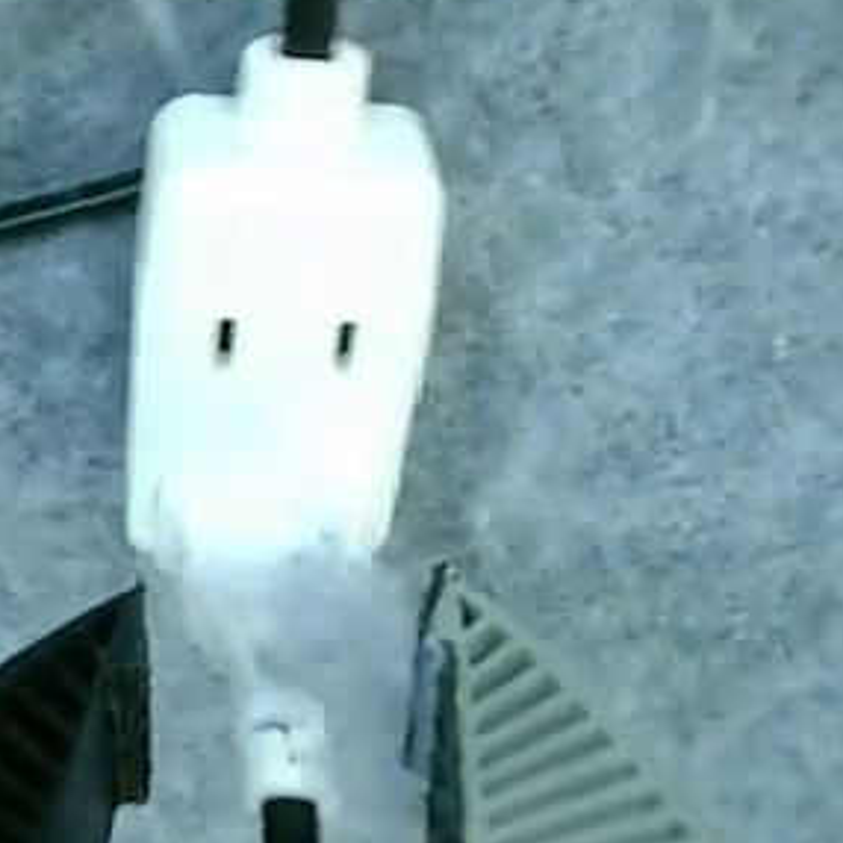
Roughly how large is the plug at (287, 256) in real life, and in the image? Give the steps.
Actual size ≈ 5.1 cm
Opposite edges: (263, 552), (304, 59)
Apparent size = √((304 − 263)² + (552 − 59)²) = 495 px
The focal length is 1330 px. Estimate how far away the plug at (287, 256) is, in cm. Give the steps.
Depth = focal length × actual size / apparent size = 1330 × 5.1 / 495 = 13.7 cm
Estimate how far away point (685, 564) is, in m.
0.173
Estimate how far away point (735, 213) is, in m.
0.148
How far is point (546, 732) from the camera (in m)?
0.109
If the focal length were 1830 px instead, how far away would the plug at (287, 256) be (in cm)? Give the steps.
Depth = focal length × actual size / apparent size = 1830 × 5.1 / 495 = 18.9 cm
